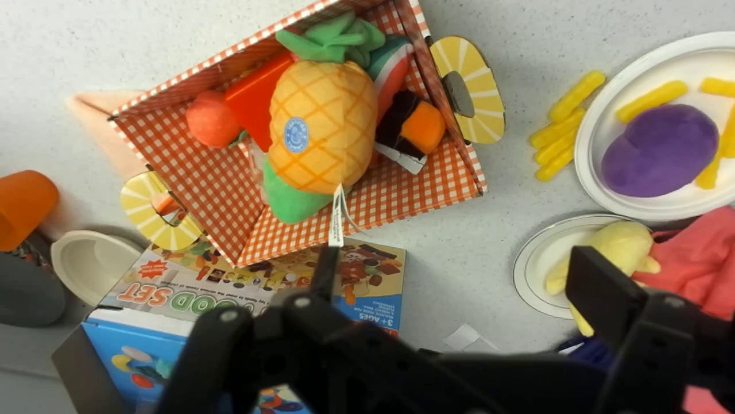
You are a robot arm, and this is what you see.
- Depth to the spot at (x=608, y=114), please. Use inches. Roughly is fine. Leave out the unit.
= 15
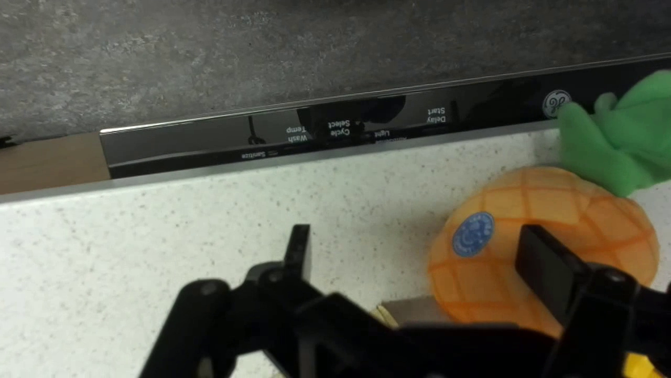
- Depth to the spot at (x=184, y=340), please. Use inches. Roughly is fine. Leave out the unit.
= 4
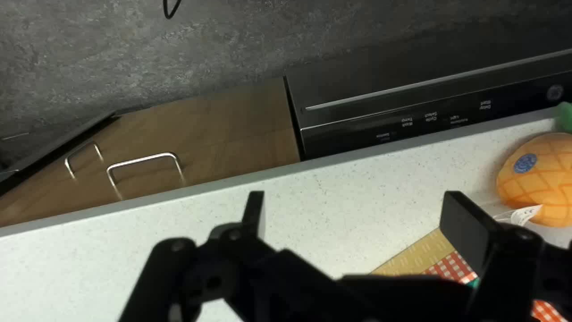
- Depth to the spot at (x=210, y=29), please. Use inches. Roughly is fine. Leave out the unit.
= 45
